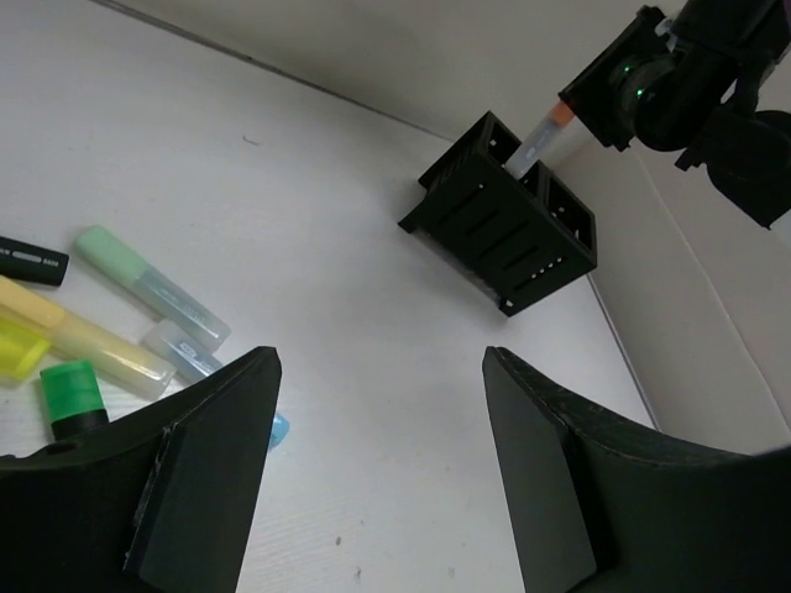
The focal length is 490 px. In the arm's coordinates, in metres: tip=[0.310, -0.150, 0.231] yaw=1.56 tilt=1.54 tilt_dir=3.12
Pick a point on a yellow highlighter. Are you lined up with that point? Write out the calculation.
Yellow highlighter: at (76, 336)
Spot straight below the gripper: (176, 507)
Error right in the picture ≈ -0.086 m
Error up in the picture ≈ 0.081 m
Picture right, in the arm's axes = (cos(yaw), sin(yaw)) = (cos(1.56), sin(1.56)) = (0.011, 1.000)
Picture up, in the arm's axes = (-sin(yaw), cos(yaw)) = (-1.000, 0.011)
Move = error right × picture right + error up × picture up = -0.086 × (0.011, 1.000) + 0.081 × (-1.000, 0.011) = (-0.082, -0.085) m
Target = tip + move = (0.310, -0.150) + (-0.082, -0.085) = (0.228, -0.235) m
Distance to move = √((-0.082)² + (-0.085)²) = 0.118 m
Lined up (within 0.02 m)? 0.118 ≥ 0.02, so no
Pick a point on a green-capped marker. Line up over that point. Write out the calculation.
Green-capped marker: at (72, 395)
Spot straight below the gripper: (176, 507)
Error right in the picture ≈ -0.074 m
Error up in the picture ≈ 0.044 m
Picture right, in the arm's axes = (cos(yaw), sin(yaw)) = (cos(1.56), sin(1.56)) = (0.011, 1.000)
Picture up, in the arm's axes = (-sin(yaw), cos(yaw)) = (-1.000, 0.011)
Move = error right × picture right + error up × picture up = -0.074 × (0.011, 1.000) + 0.044 × (-1.000, 0.011) = (-0.045, -0.074) m
Target = tip + move = (0.310, -0.150) + (-0.045, -0.074) = (0.265, -0.224) m
Distance to move = √((-0.045)² + (-0.074)²) = 0.087 m
Already lined up (within 0.02 m)? 0.087 ≥ 0.02, so no
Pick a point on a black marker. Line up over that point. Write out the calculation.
Black marker: at (26, 262)
Spot straight below the gripper: (176, 507)
Error right in the picture ≈ -0.126 m
Error up in the picture ≈ 0.119 m
Picture right, in the arm's axes = (cos(yaw), sin(yaw)) = (cos(1.56), sin(1.56)) = (0.011, 1.000)
Picture up, in the arm's axes = (-sin(yaw), cos(yaw)) = (-1.000, 0.011)
Move = error right × picture right + error up × picture up = -0.126 × (0.011, 1.000) + 0.119 × (-1.000, 0.011) = (-0.120, -0.125) m
Target = tip + move = (0.310, -0.150) + (-0.120, -0.125) = (0.190, -0.275) m
Distance to move = √((-0.120)² + (-0.125)²) = 0.173 m
Already lined up (within 0.02 m)? 0.173 ≥ 0.02, so no
